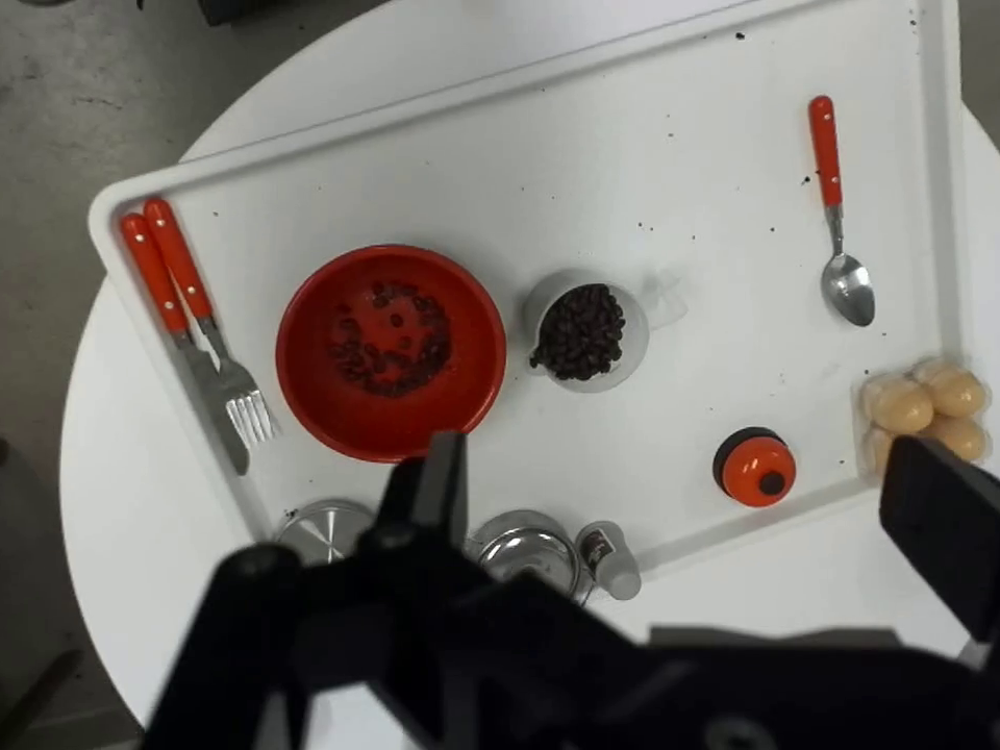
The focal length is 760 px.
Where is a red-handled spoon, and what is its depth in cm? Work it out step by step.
Pixel: (831, 198)
Opposite edges: (808, 110), (855, 324)
Size in pixels = √((855 − 808)² + (324 − 110)²) = 219 px
True size ≈ 18.4 cm
Depth = focal length × true size / size in pixels = 760 × 18.4 / 219 = 63.9 cm
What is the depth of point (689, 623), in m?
0.744
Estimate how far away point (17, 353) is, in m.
1.264
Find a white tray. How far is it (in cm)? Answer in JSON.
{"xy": [506, 88], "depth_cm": 54.8}
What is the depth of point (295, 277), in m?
0.574
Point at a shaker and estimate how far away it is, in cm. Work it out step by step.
Pixel: (609, 560)
Opposite edges: (590, 524), (631, 598)
Size in pixels = √((631 − 590)² + (598 − 524)²) = 85 px
True size ≈ 7.6 cm
Depth = focal length × true size / size in pixels = 760 × 7.6 / 85 = 68.0 cm
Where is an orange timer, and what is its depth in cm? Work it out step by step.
Pixel: (757, 471)
Opposite edges: (726, 439), (784, 497)
Size in pixels = √((784 − 726)² + (497 − 439)²) = 82 px
True size ≈ 6.9 cm
Depth = focal length × true size / size in pixels = 760 × 6.9 / 82 = 64.0 cm
